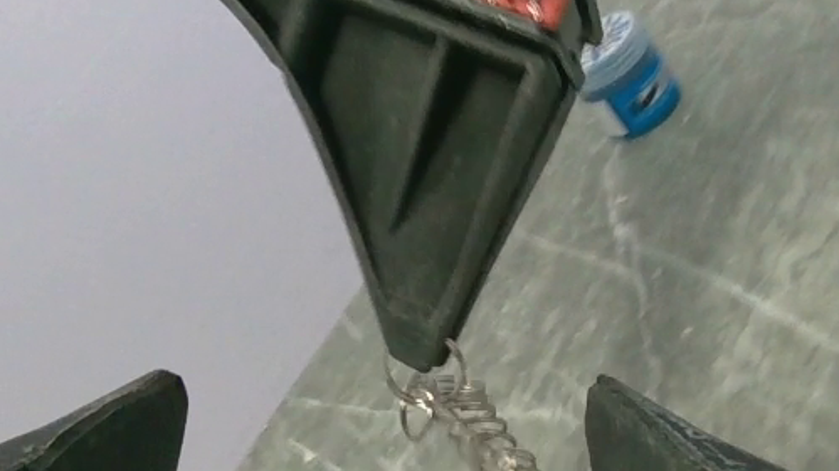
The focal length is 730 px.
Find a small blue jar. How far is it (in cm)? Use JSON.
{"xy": [629, 86], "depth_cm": 51.7}
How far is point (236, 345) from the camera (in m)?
0.64
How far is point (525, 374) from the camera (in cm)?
47.1
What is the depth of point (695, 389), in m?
0.38
